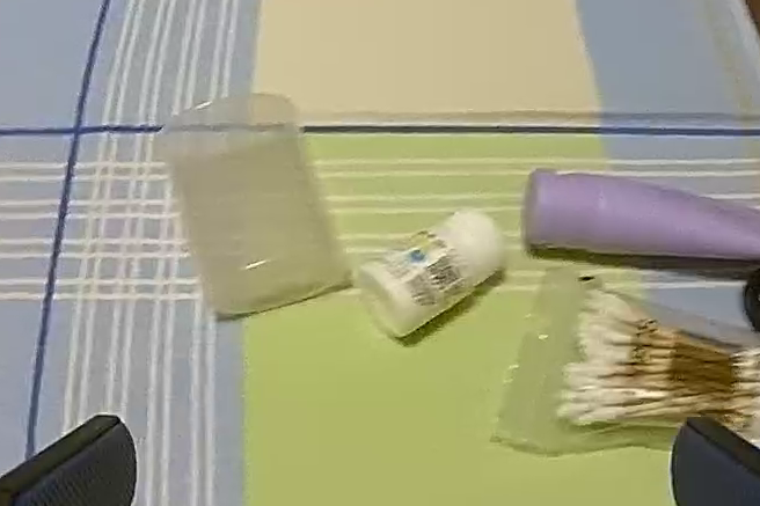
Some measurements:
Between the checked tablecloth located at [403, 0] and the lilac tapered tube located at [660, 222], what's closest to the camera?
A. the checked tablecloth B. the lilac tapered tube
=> B.
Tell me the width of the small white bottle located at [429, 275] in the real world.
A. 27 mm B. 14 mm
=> A.
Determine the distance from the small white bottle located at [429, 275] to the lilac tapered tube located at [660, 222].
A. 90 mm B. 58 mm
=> A.
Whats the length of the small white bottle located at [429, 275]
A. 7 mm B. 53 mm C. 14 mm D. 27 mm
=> B.
